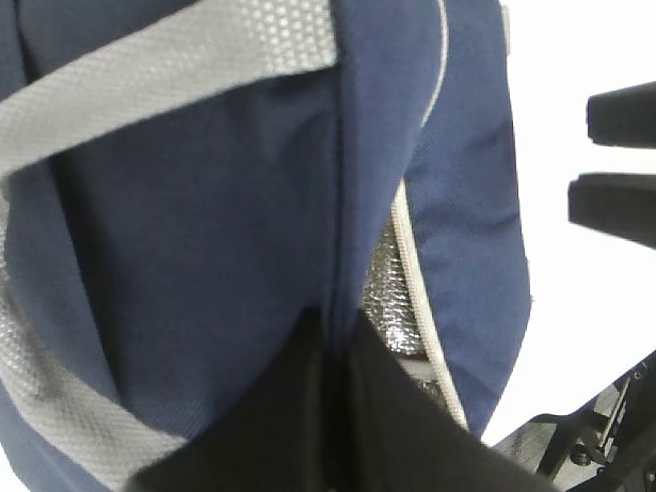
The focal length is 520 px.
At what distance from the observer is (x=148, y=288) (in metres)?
0.137

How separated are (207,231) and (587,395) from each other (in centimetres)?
52.8

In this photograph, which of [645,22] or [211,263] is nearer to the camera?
[211,263]

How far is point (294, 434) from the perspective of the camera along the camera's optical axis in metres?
0.070

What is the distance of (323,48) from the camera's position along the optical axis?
0.100 metres

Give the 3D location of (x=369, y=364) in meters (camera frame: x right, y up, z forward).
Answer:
(0.007, -0.021, 0.092)

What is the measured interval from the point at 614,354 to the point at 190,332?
54.4 centimetres

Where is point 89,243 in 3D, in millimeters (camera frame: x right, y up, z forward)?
(-62, 1, 137)

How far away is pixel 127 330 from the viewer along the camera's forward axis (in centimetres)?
14.1

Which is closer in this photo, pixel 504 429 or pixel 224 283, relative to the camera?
pixel 224 283

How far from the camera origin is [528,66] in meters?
0.445

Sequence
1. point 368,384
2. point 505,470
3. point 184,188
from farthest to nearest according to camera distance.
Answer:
point 184,188
point 368,384
point 505,470

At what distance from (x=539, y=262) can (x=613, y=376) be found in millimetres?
179

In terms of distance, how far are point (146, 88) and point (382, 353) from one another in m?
0.071

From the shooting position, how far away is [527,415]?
19.61 inches

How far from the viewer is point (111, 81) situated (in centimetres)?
10.7

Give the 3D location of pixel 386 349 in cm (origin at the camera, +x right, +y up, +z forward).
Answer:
(1.1, -1.9, 9.9)

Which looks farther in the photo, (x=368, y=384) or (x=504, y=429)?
(x=504, y=429)

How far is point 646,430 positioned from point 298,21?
669 mm

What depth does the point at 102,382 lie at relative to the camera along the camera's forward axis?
0.140m

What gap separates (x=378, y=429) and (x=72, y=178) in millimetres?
102

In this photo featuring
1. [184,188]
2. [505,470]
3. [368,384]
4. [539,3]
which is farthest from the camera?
[539,3]

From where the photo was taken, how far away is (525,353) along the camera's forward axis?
487 millimetres
